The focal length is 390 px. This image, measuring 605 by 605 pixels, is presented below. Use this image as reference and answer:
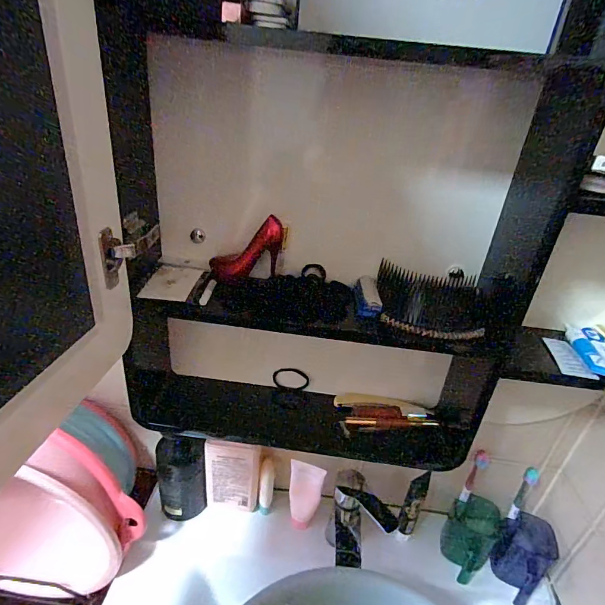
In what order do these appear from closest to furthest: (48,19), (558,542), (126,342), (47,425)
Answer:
(48,19) → (47,425) → (126,342) → (558,542)

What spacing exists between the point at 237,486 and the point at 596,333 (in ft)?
1.956

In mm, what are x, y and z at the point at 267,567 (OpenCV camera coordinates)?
(-60, 458, 671)

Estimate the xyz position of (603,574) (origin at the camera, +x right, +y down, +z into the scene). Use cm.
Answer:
(42.8, 38.8, 55.3)

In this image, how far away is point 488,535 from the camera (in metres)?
0.666

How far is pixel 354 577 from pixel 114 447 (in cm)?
44.4

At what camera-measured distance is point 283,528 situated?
27.93 inches

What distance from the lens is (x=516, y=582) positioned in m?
0.640

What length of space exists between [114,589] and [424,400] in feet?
1.887

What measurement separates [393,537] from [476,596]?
5.95 inches

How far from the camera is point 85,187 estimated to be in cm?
33.7

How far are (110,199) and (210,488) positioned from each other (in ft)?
1.778

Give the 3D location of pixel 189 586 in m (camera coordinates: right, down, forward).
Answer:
(-0.183, 0.459, 0.628)

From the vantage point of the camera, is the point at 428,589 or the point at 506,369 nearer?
the point at 506,369

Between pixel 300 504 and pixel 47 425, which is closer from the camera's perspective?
pixel 47 425

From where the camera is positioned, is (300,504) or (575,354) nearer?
(575,354)

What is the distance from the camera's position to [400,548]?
2.284 feet

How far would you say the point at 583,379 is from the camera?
1.465 ft

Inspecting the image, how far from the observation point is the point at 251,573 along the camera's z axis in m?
0.662

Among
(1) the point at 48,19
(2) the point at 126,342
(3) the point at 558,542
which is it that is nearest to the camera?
(1) the point at 48,19

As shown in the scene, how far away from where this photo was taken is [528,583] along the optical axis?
62.6cm

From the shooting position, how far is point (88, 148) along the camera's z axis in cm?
33.1

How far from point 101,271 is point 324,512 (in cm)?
58.3
